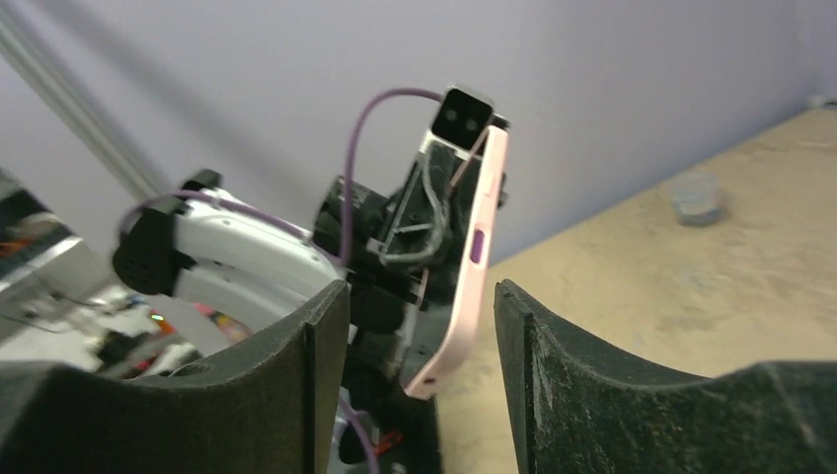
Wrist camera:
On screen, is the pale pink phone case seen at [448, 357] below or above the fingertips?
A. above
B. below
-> B. below
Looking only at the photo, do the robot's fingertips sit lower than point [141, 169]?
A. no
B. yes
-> B. yes
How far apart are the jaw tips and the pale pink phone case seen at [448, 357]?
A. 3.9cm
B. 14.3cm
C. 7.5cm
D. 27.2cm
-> A. 3.9cm
